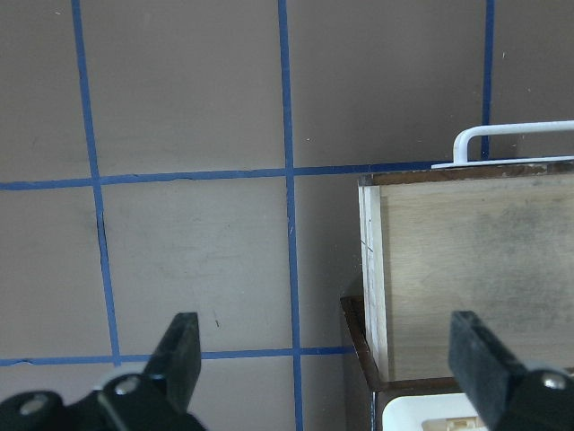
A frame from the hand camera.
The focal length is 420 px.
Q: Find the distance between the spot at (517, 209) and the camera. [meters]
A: 0.40
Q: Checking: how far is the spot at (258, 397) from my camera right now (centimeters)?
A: 56
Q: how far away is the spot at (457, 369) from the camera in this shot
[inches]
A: 5
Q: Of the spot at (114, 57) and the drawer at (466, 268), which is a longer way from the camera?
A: spot at (114, 57)
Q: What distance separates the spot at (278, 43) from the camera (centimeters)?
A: 49
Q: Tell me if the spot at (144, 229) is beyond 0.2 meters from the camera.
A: Yes
